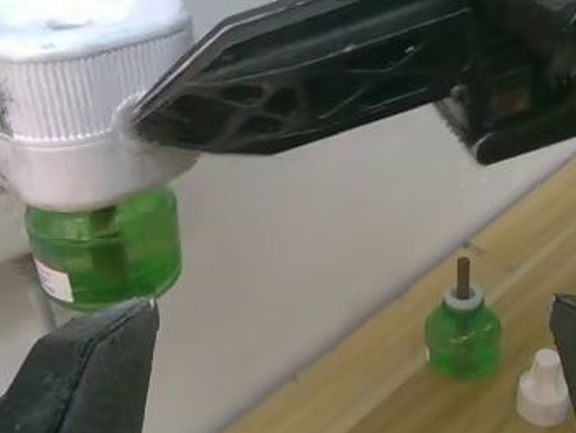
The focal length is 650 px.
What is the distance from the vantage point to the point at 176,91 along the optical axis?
0.133 metres

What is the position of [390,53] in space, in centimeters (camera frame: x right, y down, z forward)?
(2.1, -3.3, 13.4)

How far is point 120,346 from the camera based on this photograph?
0.083 metres

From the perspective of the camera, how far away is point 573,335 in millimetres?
97

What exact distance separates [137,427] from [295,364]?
1.005 feet

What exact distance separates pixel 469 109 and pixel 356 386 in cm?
25.4

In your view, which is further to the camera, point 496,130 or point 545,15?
point 496,130

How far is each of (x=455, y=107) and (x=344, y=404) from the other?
246mm

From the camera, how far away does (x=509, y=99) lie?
0.144 meters

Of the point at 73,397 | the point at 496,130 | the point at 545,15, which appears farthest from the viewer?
the point at 496,130

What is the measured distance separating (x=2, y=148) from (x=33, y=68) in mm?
22

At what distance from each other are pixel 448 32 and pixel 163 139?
6.3 cm

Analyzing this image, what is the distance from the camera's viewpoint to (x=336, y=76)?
13.4 centimetres

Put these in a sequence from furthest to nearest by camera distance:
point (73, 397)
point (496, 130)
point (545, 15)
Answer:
point (496, 130), point (545, 15), point (73, 397)

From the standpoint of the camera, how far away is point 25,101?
0.135 meters

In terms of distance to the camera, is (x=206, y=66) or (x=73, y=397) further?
(x=206, y=66)

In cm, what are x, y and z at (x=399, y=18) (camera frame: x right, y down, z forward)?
(2.3, -4.0, 13.5)

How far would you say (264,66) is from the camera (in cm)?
13.1

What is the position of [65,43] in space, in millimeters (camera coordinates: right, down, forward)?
(-44, -34, 133)

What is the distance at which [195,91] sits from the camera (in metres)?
0.133

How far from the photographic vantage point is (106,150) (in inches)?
5.54

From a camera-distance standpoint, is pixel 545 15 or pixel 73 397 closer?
pixel 73 397
